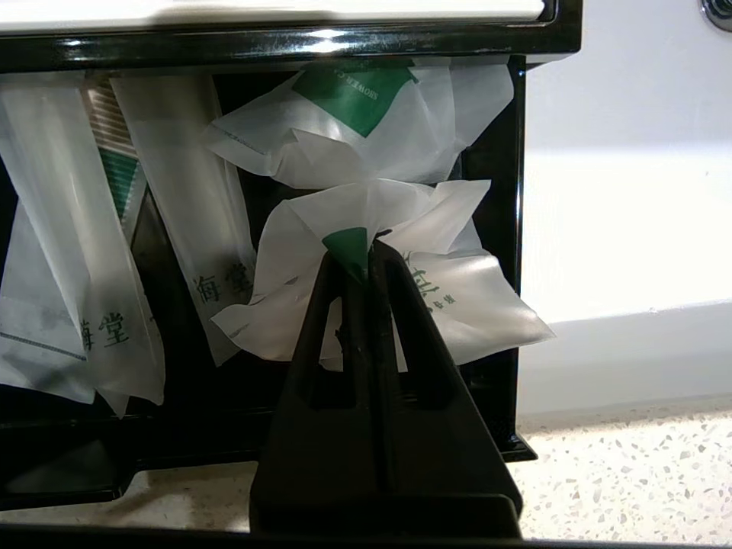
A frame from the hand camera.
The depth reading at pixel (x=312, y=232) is 6 inches.
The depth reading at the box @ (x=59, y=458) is 6 inches.
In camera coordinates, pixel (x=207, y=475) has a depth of 8 inches.
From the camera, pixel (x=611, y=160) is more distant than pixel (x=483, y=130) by 8 inches.
